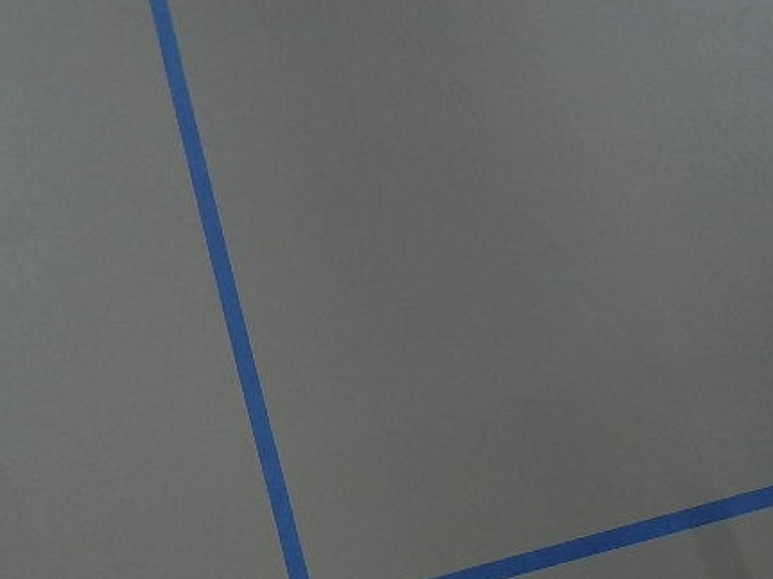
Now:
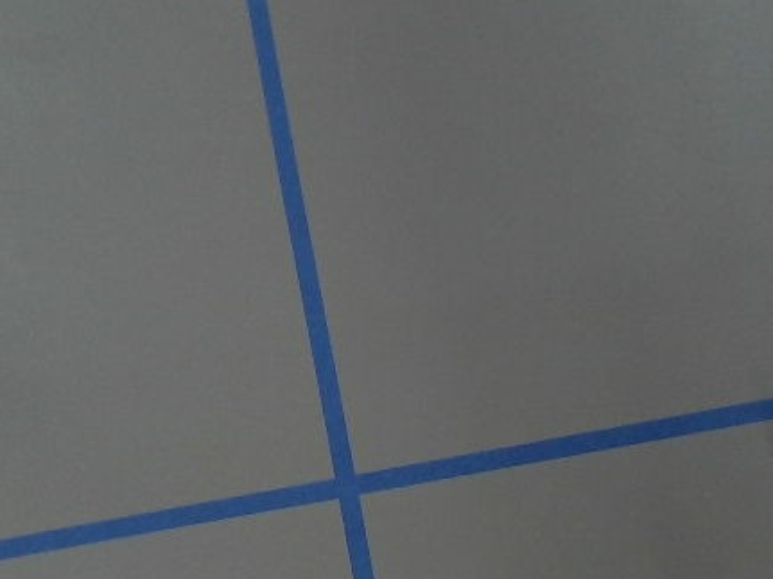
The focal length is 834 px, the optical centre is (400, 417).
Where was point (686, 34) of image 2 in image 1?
[588, 180]
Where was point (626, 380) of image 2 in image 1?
[562, 500]
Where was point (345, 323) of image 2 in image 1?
[297, 466]
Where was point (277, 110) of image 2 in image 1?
[223, 274]
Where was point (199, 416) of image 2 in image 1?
[168, 563]
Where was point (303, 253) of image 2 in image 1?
[255, 403]
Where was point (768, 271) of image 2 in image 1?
[683, 389]
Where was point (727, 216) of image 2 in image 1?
[640, 341]
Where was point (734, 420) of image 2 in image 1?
[664, 530]
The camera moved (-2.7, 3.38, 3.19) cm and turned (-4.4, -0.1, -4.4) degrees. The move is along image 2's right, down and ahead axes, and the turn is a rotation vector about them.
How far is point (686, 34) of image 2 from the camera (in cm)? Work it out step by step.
Match in image 1: (588, 180)
Lens distortion: small
With the camera's turn undone = (588, 180) rotated by (4.4, 0.1, 4.4) degrees = (615, 125)
Parallax in y = 125 − 34 = 91 px
Pixels from centre = 125 − 417 = -292 px
Depth = (focal length × move down − pixels from centre × move ahead) / parallax = (834 × 3.38 − (-292) × 3.19) / 91 = (2818.92 − (-931.48)) / 91 = 3750.4 / 91 = 41.2 cm
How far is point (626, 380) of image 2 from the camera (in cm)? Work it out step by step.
Match in image 1: (562, 500)
Lens distortion: small
With the camera's turn undone = (562, 500) rotated by (4.4, 0.1, 4.4) degrees = (558, 448)
Parallax in x = 558 − 626 = -68 px
Pixels from centre = 558 − 400 = 158 px
Depth = (focal length × move right − pixels from centre × move ahead) / parallax = (834 × (-2.7) − 158 × 3.19) / (-68) = (-2251.8 − 504.02) / (-68) = -2755.82 / (-68) = 40.5 cm
